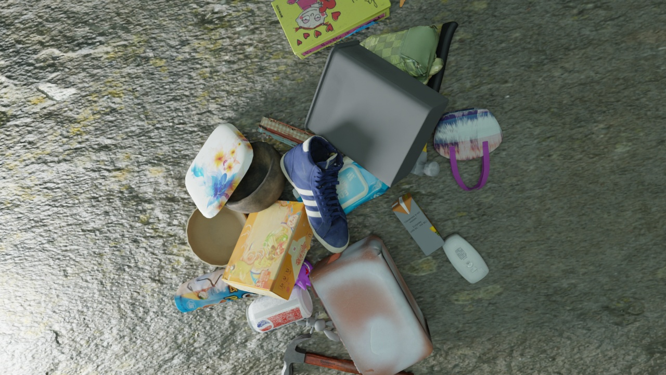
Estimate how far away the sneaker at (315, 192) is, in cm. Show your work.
Edge pixels: (295, 145), (346, 248)
Actual size across the line of sight ≈ 22.6 cm
Size in the image = √((346 - 295)² + (248 - 145)²) = 115 px
Focal length ≈ 480 px
Distance from the camera = focal length × actual size / size in the image = 480 × 22.6 / 115 = 94.3 cm
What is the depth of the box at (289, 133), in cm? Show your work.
Edge pixels: (258, 123), (305, 140)
Actual size across the line of sight ≈ 10.8 cm
Size in the image = √((305 - 258)² + (140 - 123)²) = 50 px
Distance from the camera = focal length × actual size / size in the image = 480 × 10.8 / 50 = 103.7 cm
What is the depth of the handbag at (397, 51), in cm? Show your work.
Edge pixels: (372, 35), (435, 74)
Actual size across the line of sight ≈ 15.1 cm
Size in the image = √((435 - 372)² + (74 - 35)²) = 74 px
Distance from the camera = focal length × actual size / size in the image = 480 × 15.1 / 74 = 97.9 cm
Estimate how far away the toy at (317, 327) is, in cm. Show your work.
Edge pixels: (295, 323), (339, 337)
Actual size across the line of sight ≈ 10.5 cm
Size in the image = √((339 - 295)² + (337 - 323)²) = 46 px
Distance from the camera = focal length × actual size / size in the image = 480 × 10.5 / 46 = 109.6 cm
